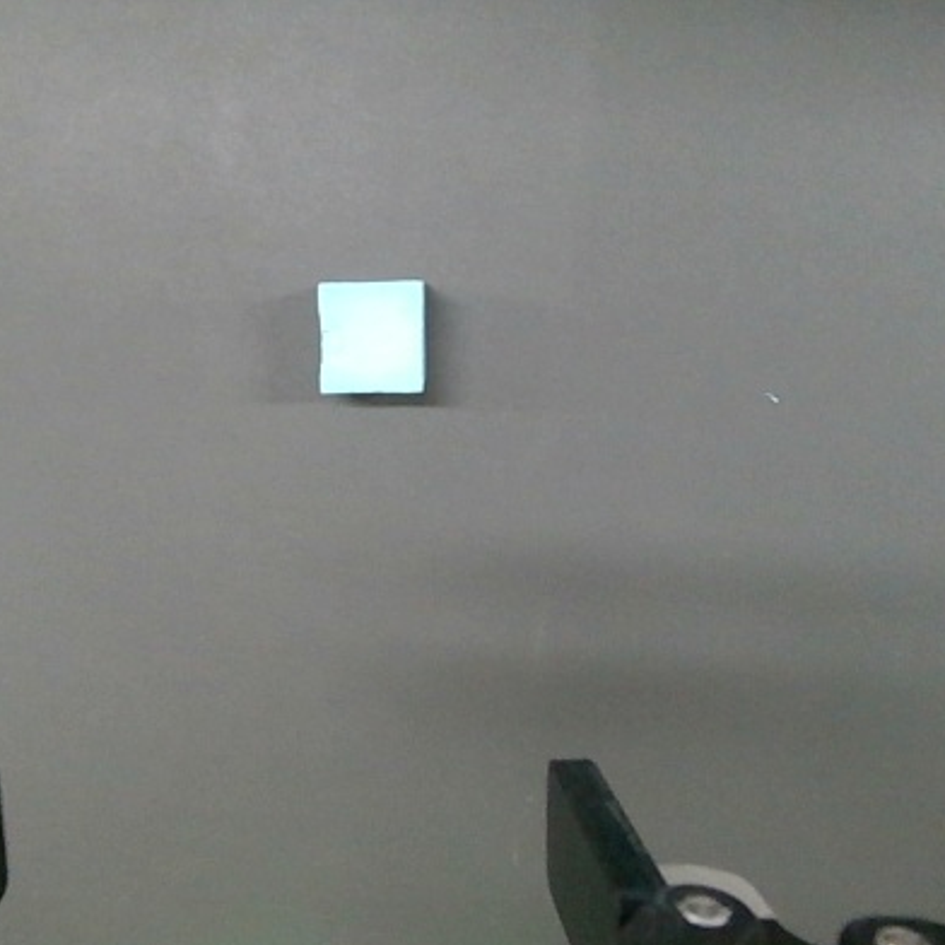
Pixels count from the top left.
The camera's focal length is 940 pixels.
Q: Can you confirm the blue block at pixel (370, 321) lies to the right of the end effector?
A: Yes
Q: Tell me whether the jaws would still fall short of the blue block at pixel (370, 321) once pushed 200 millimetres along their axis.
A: Yes
